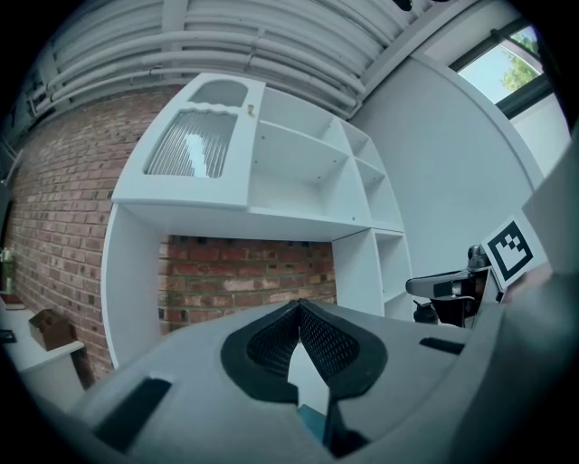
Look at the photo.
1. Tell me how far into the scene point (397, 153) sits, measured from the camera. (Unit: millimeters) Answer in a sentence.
The camera sees point (397, 153) at a depth of 843 millimeters.
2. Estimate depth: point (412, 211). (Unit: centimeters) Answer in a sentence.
The z-distance from the camera to point (412, 211) is 77.0 centimeters.
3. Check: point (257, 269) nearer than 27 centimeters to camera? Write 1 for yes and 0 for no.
0
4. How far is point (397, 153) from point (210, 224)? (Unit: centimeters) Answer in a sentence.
A string stretched from point (397, 153) to point (210, 224) would measure 130.3 centimeters.
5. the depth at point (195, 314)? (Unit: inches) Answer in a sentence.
Point (195, 314) appears at a camera distance of 15.4 inches.
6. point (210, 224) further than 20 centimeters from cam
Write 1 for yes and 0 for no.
1
